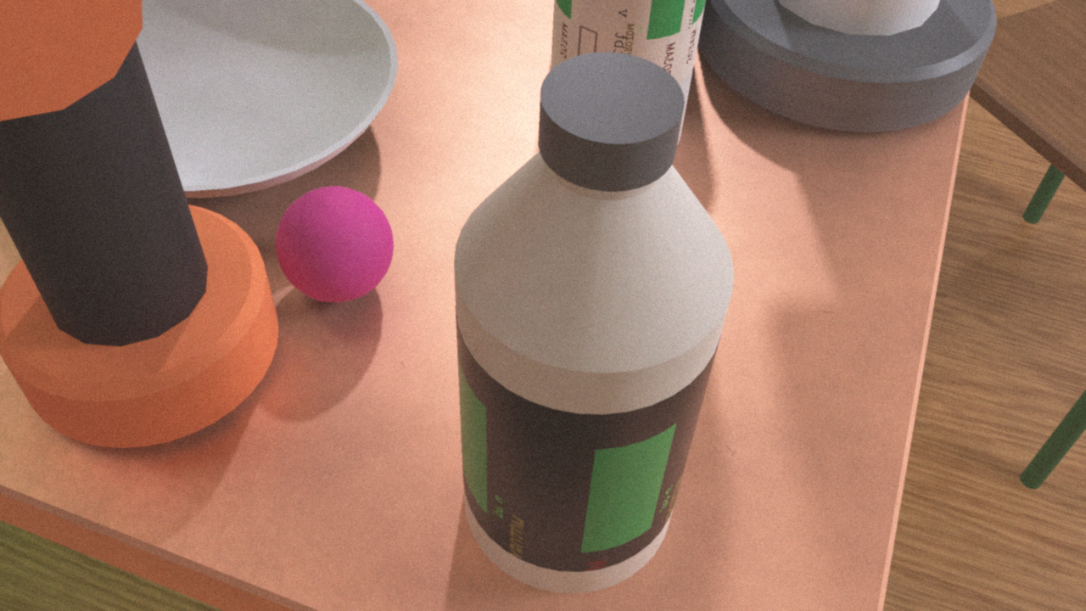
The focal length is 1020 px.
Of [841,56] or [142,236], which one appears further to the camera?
[841,56]

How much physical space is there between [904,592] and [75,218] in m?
1.226

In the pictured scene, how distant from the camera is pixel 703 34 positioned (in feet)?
1.597

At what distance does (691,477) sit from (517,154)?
0.171 metres

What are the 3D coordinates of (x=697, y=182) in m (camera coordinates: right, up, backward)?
(0.066, 0.053, -0.438)

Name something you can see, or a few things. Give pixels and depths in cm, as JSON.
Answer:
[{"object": "ball", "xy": [334, 244], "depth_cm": 35.7}]

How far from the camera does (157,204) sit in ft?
0.988

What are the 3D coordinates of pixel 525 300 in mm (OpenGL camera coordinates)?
(-4, 1, -228)

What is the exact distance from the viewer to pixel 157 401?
0.324 meters

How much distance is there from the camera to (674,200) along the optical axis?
8.91 inches

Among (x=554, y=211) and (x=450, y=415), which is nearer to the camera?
(x=554, y=211)

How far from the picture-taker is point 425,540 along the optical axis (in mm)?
326

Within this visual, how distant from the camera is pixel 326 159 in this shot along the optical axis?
1.313 ft

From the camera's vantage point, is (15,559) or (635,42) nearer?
(635,42)

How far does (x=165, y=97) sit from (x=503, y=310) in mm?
290

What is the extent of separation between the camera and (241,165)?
0.429 metres

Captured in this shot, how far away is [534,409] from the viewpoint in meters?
0.244

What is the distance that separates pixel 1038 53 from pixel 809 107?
0.973m
